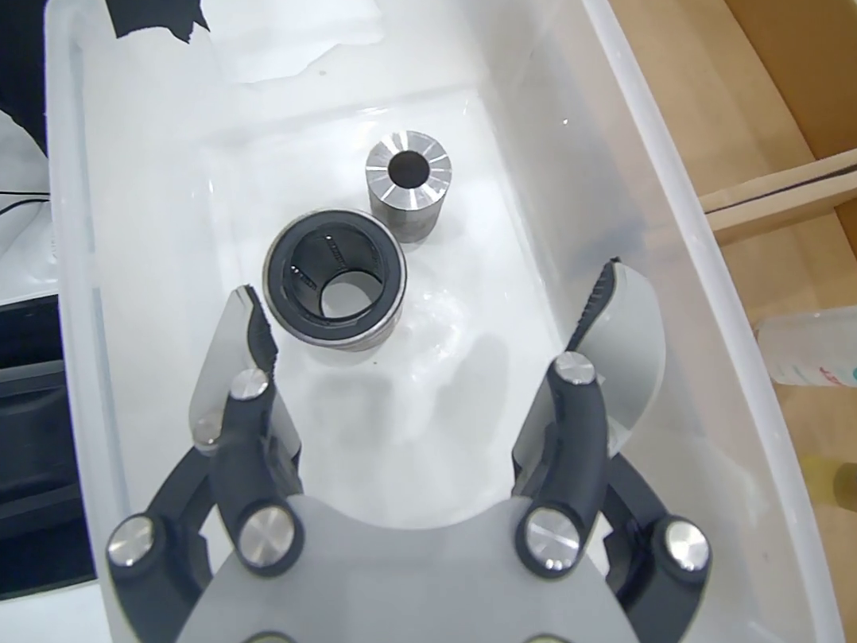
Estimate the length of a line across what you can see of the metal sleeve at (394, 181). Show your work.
Physical size ~ 3.6 cm
Edges: (365, 170), (444, 199)
Size in the image = sqrt((444 - 365)**2 + (199 - 170)**2) = 84 px
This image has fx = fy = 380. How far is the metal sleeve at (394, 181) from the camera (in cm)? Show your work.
Distance from the camera = focal length * physical size / size in the image = 380 * 3.6 / 84 = 16.3 cm
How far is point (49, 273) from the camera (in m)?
0.42
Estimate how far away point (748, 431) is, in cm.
10.9
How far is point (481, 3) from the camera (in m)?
0.17
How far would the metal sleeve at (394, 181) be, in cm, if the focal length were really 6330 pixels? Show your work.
Distance from the camera = focal length * physical size / size in the image = 6330 * 3.6 / 84 = 271.3 cm
